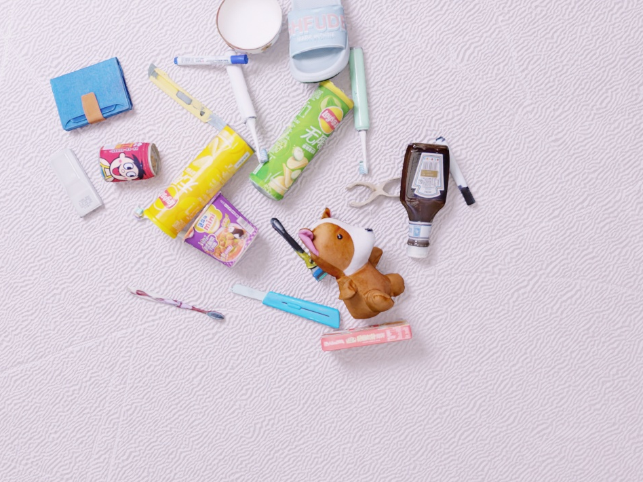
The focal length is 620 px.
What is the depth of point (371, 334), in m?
1.06
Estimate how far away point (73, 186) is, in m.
1.12
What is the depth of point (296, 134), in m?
1.04
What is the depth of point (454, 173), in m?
1.07
